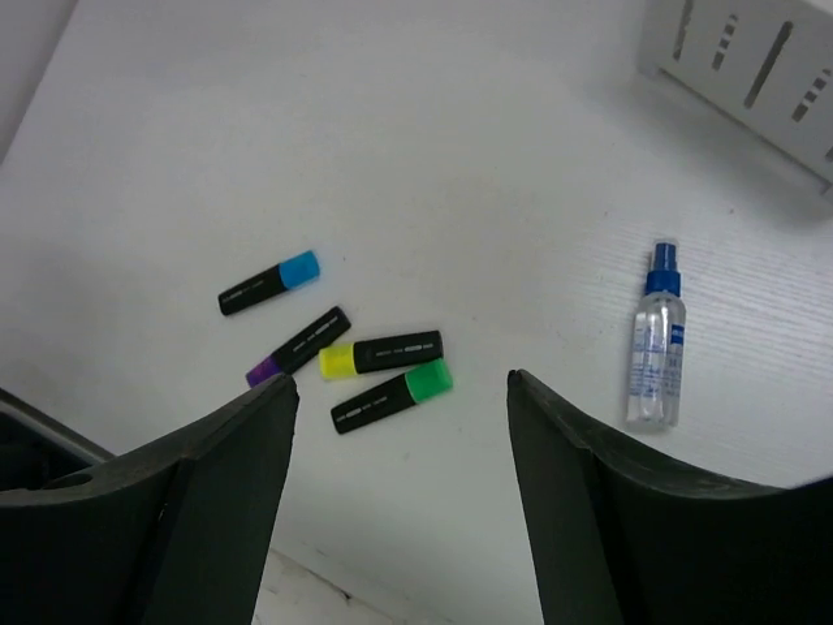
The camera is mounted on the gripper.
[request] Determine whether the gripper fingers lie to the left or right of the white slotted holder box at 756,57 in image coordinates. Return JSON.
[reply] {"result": "left"}
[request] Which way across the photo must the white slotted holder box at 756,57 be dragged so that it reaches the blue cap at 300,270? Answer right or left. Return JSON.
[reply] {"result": "left"}
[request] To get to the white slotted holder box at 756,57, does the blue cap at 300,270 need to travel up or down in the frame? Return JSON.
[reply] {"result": "up"}
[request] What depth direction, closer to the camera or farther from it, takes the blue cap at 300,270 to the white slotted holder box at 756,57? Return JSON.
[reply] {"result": "closer"}
